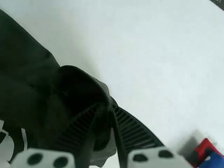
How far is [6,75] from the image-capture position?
20.2 cm

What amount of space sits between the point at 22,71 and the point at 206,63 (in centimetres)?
27.9

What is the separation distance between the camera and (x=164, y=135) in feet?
0.83

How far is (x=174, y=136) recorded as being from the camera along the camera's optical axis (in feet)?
0.84

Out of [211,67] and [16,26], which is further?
[211,67]

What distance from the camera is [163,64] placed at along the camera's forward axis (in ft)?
0.83

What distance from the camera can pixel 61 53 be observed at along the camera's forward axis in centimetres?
23.2

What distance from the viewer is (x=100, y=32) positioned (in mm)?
240

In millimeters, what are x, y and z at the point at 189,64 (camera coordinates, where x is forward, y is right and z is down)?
(258, 128, -29)

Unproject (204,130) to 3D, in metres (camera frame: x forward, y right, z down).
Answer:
(0.263, 0.155, 0.078)

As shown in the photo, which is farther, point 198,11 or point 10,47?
point 198,11

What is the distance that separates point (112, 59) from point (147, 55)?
0.182 ft

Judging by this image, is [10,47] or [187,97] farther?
[187,97]

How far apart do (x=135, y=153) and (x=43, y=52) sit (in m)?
0.19

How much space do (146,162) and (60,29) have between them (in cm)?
21.6

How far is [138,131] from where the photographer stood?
0.10 metres

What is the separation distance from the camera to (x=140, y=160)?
0.08m

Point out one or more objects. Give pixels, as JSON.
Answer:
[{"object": "black shirt", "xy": [31, 88]}]
